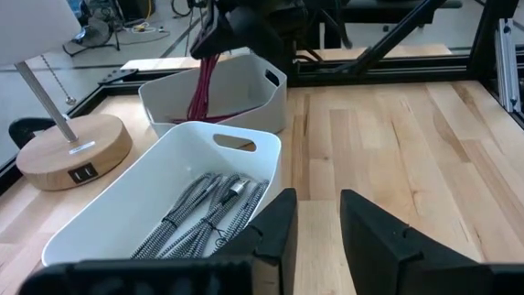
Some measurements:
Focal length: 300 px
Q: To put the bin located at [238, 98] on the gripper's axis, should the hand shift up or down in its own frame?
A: Shift down.
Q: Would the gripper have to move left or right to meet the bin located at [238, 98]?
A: I'm going with left.
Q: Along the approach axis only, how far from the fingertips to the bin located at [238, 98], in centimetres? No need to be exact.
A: I'd say 43 centimetres.
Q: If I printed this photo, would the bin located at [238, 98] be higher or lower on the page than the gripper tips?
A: The bin located at [238, 98] is higher in the photo.
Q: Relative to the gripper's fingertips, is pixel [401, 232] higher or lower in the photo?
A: Pixel [401, 232] is lower in the photo.
